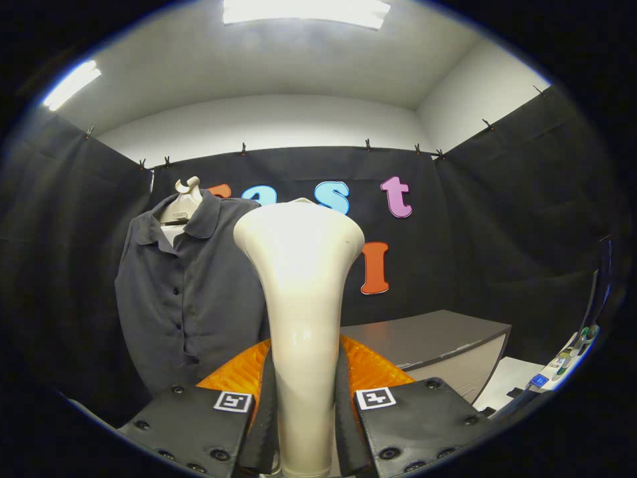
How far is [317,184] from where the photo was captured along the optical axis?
51.57 inches

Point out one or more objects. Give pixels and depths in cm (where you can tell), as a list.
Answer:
- hanger [182, 204]
- steamer [303, 318]: 10.8 cm

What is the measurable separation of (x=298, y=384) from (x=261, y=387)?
23 mm

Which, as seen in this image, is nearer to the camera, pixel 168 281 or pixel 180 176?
pixel 168 281

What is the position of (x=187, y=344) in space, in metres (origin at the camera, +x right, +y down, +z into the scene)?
(-0.312, 0.289, 0.394)

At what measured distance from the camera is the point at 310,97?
212.2 cm

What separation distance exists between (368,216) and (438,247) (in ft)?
1.722

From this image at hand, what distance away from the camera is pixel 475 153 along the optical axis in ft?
3.401

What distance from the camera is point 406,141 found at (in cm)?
209.7

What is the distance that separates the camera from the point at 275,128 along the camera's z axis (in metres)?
1.944

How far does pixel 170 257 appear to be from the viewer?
1.480ft

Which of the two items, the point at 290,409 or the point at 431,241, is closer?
the point at 290,409

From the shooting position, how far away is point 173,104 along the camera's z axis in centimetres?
181.7

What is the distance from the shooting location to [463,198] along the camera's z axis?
122.1 cm

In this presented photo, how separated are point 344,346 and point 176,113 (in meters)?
3.158

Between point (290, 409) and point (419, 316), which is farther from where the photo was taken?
point (419, 316)

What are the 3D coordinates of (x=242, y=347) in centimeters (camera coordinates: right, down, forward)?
(-16.9, 28.1, 41.3)

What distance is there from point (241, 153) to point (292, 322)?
153.2 cm
